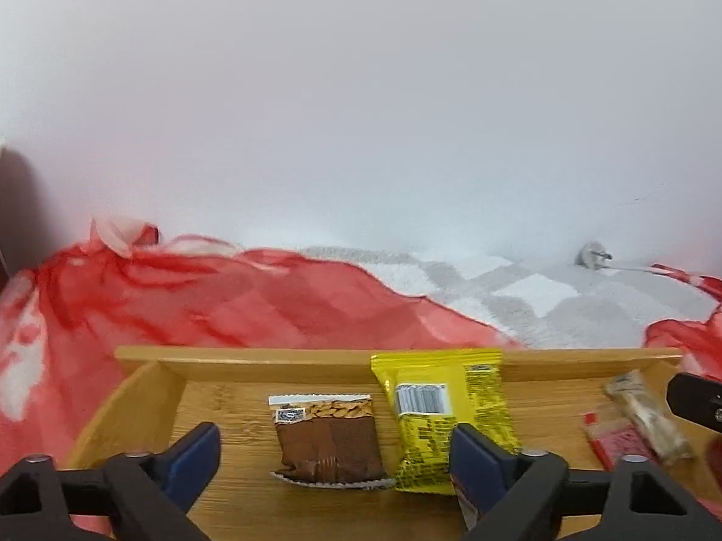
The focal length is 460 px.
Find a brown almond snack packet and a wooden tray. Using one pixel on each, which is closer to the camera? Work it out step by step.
Brown almond snack packet: at (329, 442), depth ≈ 21.3 cm
Wooden tray: at (173, 390), depth ≈ 24.3 cm
Comparison: 21.3 < 24.3
Closer to the camera: brown almond snack packet
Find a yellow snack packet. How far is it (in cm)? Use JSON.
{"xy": [434, 390], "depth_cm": 22.8}
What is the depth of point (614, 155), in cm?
40.0
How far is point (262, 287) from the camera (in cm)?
35.3
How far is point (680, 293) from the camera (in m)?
0.42
